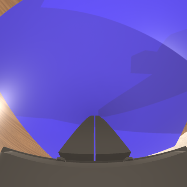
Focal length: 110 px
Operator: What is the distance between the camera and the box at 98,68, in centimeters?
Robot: 7.9 cm.
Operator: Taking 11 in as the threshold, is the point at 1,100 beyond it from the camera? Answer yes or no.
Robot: No.
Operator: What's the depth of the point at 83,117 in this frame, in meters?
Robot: 0.103 m.
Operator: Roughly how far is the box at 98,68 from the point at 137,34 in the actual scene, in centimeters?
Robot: 3.7 cm.
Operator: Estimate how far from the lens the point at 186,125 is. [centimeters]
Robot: 15.1 cm.
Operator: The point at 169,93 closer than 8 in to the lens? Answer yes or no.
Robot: Yes.
